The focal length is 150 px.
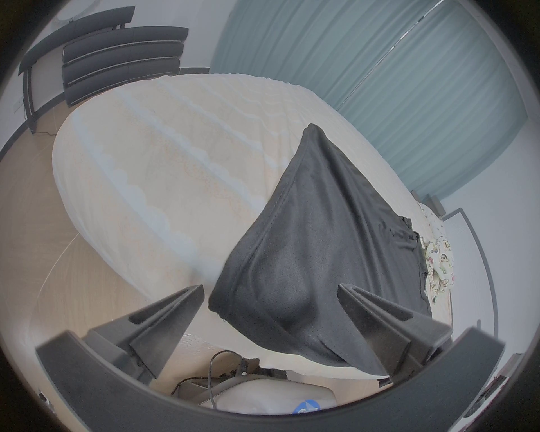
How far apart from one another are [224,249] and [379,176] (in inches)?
25.99

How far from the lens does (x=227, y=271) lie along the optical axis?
0.329 ft

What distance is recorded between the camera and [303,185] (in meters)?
0.18

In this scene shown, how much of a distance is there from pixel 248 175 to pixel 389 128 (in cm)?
173.7

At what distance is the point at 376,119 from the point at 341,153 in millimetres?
1396

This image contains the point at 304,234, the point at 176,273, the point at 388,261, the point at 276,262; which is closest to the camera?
the point at 176,273

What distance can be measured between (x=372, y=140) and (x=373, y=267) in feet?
5.37

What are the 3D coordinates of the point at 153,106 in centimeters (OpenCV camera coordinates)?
(-15.9, -15.1, 13.7)

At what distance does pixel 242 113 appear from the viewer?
0.23 m

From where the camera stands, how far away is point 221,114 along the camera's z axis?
0.20 metres

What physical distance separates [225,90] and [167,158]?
9.92 inches

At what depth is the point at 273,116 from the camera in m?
0.28

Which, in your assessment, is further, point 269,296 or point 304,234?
point 304,234

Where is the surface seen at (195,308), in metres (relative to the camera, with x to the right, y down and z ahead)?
(-0.046, 0.058, 0.077)

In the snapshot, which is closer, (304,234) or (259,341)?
(259,341)

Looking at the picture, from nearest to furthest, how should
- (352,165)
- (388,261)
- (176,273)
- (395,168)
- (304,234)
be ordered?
(176,273) → (304,234) → (388,261) → (352,165) → (395,168)

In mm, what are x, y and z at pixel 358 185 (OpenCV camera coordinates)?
(196, -68, 287)

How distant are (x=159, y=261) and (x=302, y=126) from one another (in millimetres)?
385

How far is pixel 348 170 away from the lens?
297 millimetres

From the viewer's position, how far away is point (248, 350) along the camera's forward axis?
9.3 centimetres

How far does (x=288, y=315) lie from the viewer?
0.10 meters

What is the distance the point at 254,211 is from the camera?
0.14 meters

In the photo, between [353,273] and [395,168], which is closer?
[353,273]
